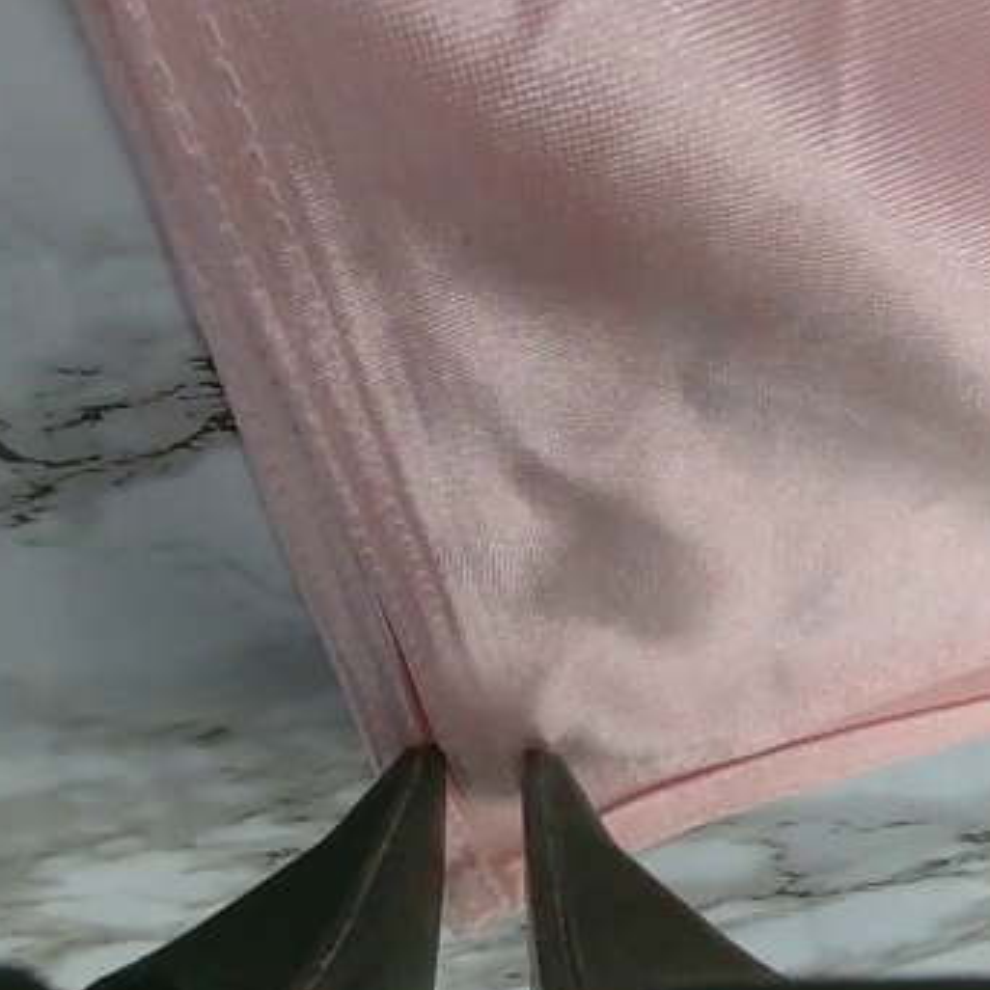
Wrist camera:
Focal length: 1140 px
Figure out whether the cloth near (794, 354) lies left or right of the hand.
right
